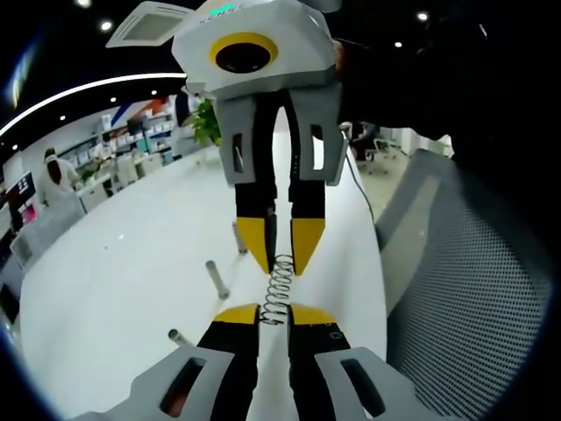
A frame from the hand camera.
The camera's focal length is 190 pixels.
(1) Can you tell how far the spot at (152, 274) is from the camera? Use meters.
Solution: 0.25
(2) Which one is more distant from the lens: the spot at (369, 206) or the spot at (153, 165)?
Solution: spot at (153, 165)
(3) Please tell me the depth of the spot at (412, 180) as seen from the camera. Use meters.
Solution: 0.24
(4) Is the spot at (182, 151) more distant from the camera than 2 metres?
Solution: nope
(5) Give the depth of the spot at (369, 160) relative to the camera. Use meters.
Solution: 3.44
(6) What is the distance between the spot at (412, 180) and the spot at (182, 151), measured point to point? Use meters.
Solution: 1.60
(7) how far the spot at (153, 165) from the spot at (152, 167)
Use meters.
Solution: 0.04
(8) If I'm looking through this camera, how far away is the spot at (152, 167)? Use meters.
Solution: 2.34
